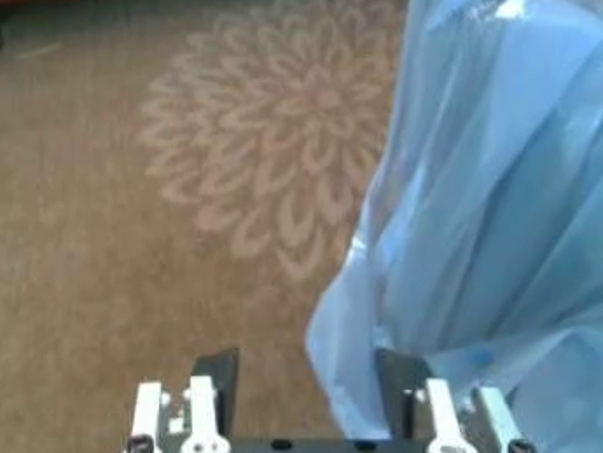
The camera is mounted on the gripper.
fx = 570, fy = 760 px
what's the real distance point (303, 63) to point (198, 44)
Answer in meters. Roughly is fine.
0.15 m
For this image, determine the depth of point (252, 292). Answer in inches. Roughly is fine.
20 in
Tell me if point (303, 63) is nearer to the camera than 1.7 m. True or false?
true
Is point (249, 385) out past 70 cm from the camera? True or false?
false
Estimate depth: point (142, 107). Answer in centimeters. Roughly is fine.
67 cm
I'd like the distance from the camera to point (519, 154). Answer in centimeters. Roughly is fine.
21 cm
